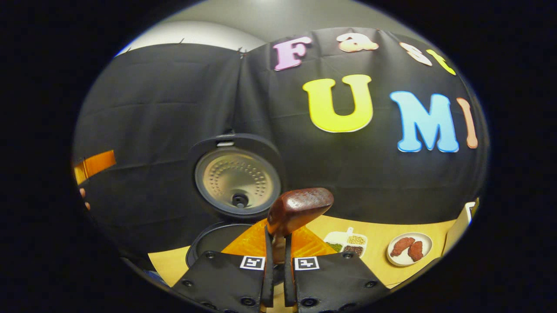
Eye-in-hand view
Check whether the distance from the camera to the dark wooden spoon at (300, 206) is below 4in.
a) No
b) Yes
b) Yes
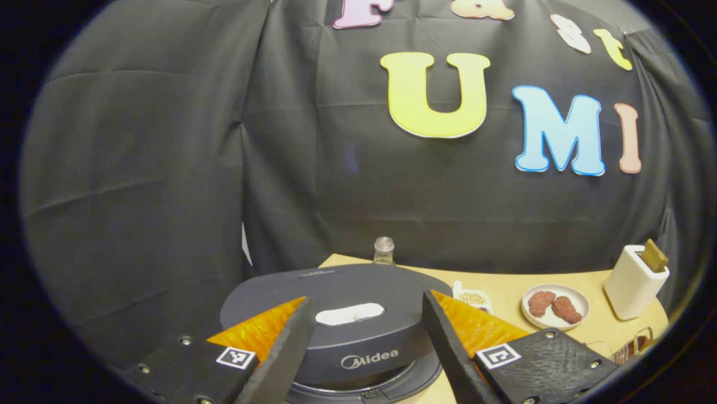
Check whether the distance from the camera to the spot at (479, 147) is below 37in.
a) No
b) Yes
b) Yes
